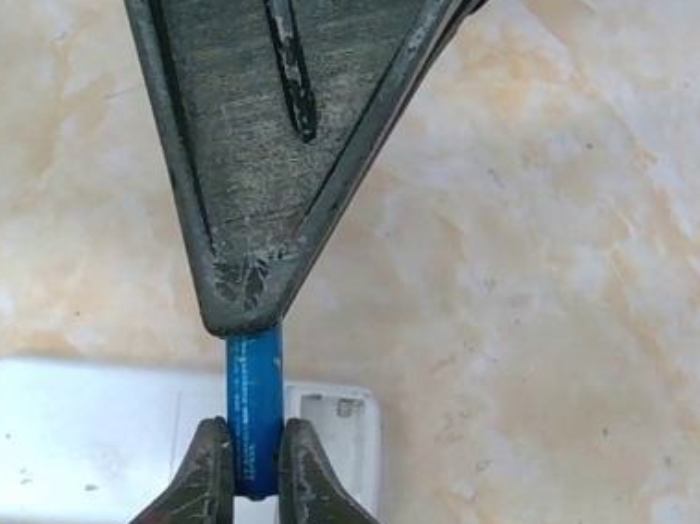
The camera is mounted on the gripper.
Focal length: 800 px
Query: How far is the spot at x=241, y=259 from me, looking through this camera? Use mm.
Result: 132 millimeters
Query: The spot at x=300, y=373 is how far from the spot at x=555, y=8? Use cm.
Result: 19.8 centimeters
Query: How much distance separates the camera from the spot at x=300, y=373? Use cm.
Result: 28.3 centimeters
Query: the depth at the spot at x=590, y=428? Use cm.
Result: 29.8 centimeters
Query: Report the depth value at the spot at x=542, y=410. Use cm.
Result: 29.7 centimeters
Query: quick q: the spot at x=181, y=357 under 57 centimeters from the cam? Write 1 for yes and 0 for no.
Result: 1
